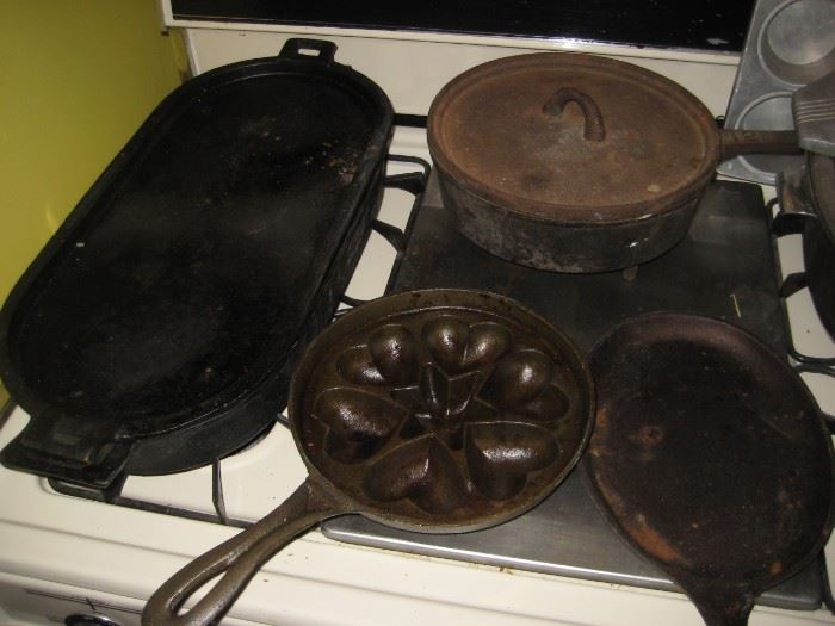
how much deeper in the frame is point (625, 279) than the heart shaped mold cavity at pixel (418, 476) 15.0 cm behind.
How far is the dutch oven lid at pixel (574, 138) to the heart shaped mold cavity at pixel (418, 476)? 32.2 cm
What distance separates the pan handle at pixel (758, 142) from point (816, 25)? Straight line: 15.4 cm.
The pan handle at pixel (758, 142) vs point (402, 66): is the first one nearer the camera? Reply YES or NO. YES
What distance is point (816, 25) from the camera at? Depth: 95.0 cm.
